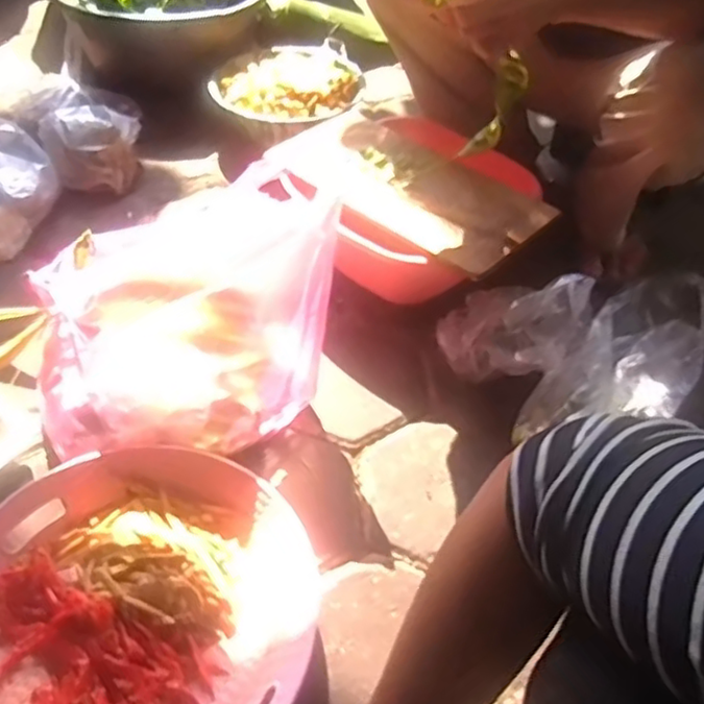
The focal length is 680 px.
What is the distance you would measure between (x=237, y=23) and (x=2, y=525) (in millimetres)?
1024

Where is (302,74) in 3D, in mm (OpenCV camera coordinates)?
(-90, -512, 1235)

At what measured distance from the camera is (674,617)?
0.214m

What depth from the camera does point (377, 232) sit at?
85.6cm

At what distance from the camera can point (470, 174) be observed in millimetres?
948

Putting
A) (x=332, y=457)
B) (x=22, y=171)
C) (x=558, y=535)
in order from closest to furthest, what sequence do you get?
(x=558, y=535) < (x=332, y=457) < (x=22, y=171)

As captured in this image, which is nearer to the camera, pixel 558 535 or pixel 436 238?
pixel 558 535

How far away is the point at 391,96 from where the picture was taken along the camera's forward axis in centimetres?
141.7

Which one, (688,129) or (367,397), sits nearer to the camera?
(688,129)

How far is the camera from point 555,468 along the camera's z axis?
280 mm

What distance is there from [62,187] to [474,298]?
2.240 feet

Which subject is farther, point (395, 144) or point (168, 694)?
point (395, 144)

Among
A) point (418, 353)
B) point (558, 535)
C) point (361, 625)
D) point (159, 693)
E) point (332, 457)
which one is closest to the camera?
point (558, 535)

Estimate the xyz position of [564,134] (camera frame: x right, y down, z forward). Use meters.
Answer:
(0.382, -0.393, 1.210)

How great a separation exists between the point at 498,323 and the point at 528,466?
0.566 m

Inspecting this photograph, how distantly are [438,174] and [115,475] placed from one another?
0.580 metres

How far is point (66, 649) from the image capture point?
25.07 inches

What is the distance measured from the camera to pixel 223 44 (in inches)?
50.92

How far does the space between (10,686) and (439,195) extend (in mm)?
738

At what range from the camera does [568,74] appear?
1.039 metres

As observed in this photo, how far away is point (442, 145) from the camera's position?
1.045m

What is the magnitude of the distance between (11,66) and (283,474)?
1142 mm

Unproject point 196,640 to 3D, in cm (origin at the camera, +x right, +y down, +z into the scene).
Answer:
(-15.1, 28.0, 66.8)
